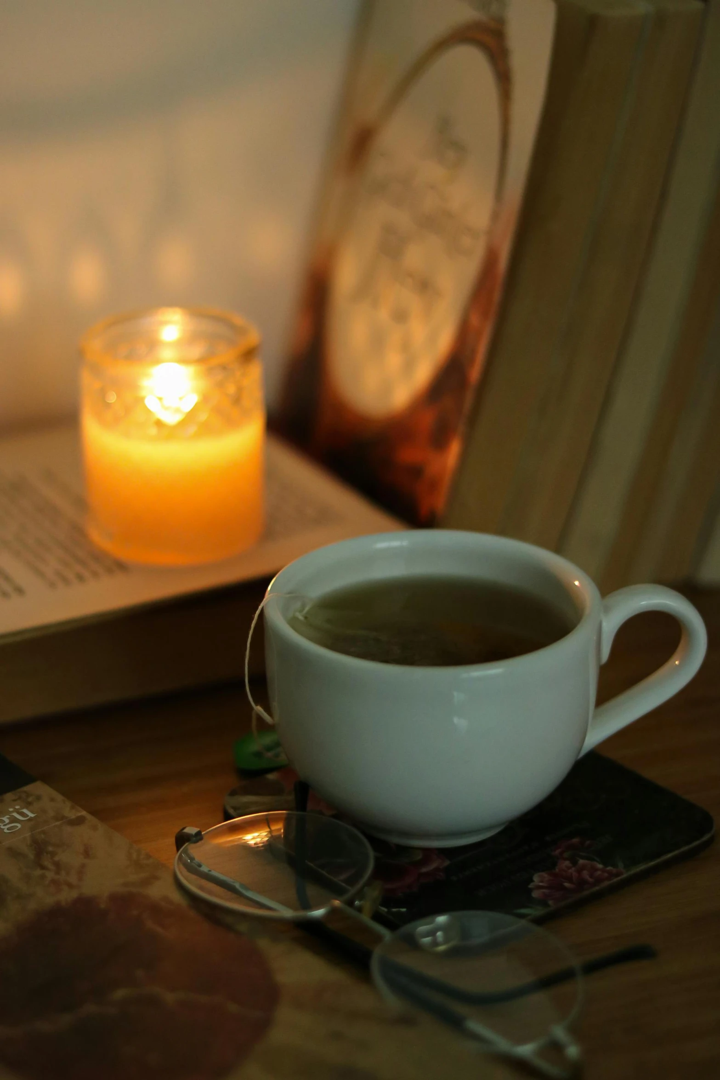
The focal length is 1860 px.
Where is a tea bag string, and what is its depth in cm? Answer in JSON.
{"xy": [247, 660], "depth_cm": 55.2}
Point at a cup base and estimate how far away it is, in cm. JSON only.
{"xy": [430, 839], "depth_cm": 51.0}
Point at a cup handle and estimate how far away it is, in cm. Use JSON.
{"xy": [657, 678], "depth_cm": 52.9}
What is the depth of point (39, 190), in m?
0.698
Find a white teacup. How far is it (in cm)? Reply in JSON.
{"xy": [456, 711], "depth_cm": 47.6}
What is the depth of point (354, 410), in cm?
71.9
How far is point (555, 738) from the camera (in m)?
0.493
